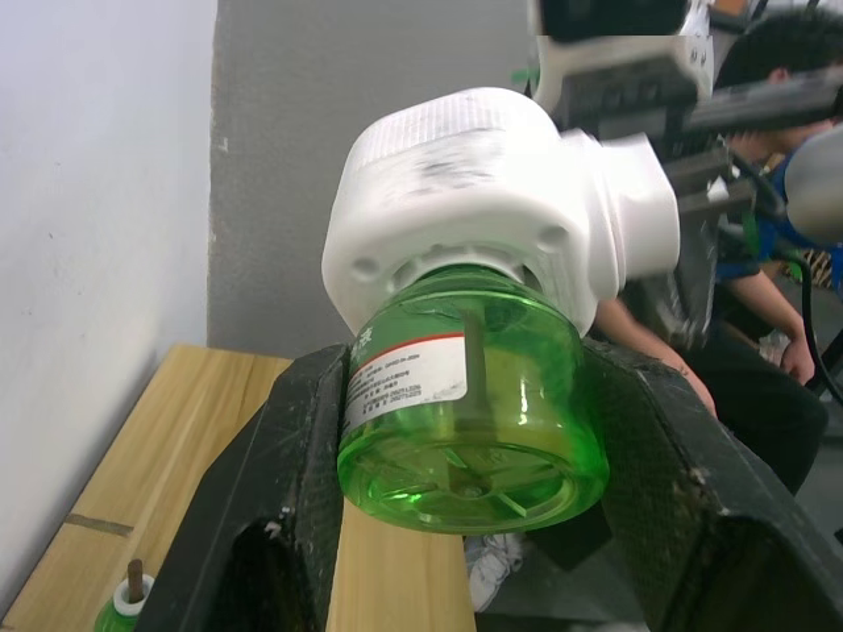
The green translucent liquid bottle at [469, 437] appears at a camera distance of 69 mm.
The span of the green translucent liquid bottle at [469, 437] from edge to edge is 37 mm.
